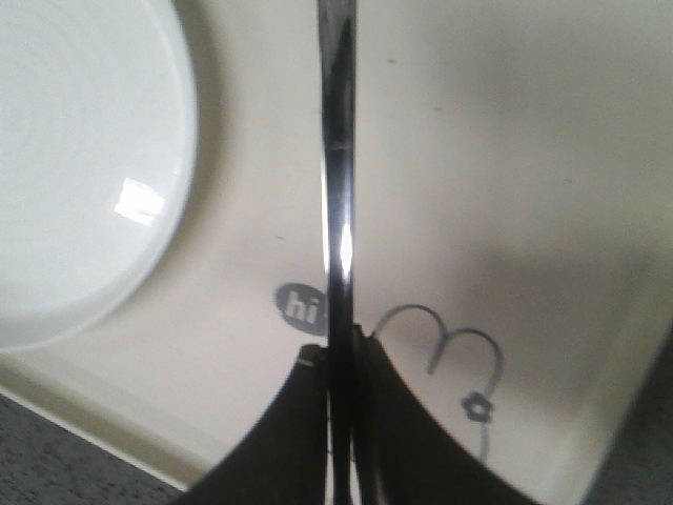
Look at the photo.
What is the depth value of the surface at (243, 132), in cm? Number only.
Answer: 20.0
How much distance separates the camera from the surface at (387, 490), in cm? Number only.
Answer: 6.4
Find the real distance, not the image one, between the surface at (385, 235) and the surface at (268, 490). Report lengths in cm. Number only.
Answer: 14.0
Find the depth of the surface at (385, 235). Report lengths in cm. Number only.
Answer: 19.7
